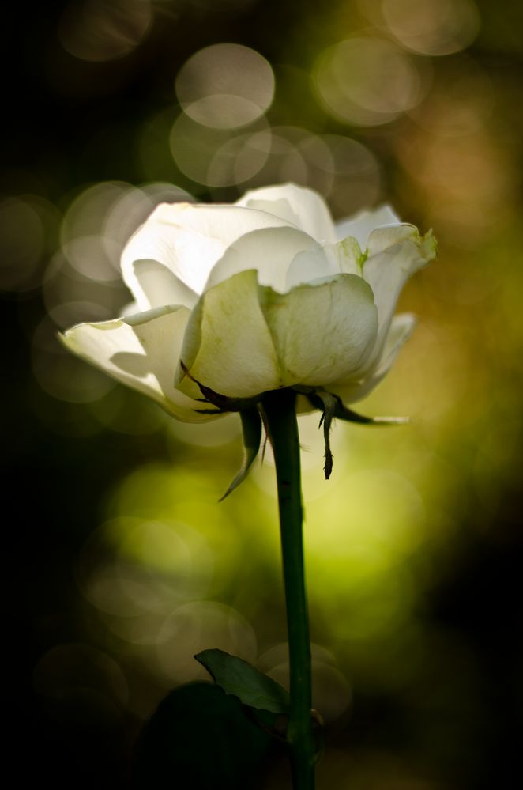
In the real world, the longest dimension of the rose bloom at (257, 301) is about 80 millimetres.
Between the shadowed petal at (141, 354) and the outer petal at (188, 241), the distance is 27 millimetres.
